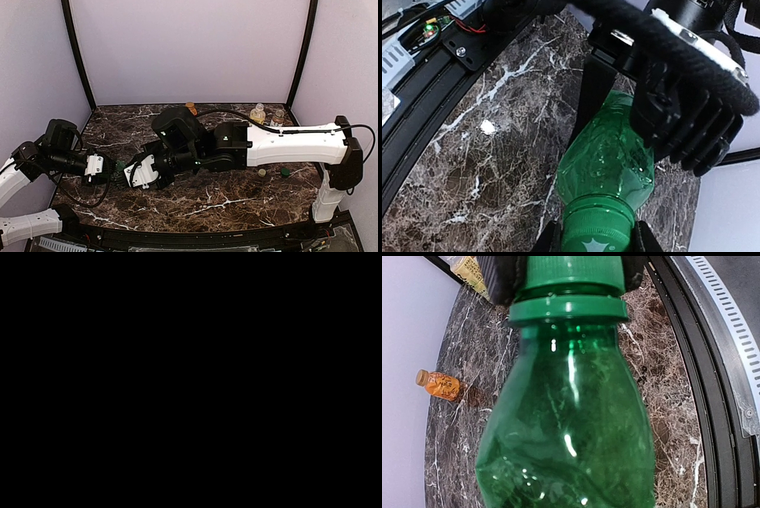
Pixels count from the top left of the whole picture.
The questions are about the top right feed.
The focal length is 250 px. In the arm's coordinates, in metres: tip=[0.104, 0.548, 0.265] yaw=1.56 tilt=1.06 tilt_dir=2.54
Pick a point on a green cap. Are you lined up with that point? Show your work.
Green cap: pixel (595, 245)
Going straight down, the gripper lands at: (597, 232)
Gap right in the image ≈ -0.008 m
Gap up in the image ≈ -0.004 m
Image right, in the arm's axes = (cos(yaw), sin(yaw)) = (cos(1.56), sin(1.56)) = (0.011, 1.000)
Image up, in the arm's axes = (-sin(yaw), cos(yaw)) = (-1.000, 0.011)
Move = gap right × image right + gap up × image up = -0.008 × (0.011, 1.000) + (-0.004) × (-1.000, 0.011) = (0.004, -0.008) m
Goal = tip + move = (0.104, 0.548) + (0.004, -0.008) = (0.108, 0.540) m
Length of the move = √(0.004² + (-0.008)²) = 0.009 m
Lined up (within 0.02 m)? 0.009 < 0.02, so yes
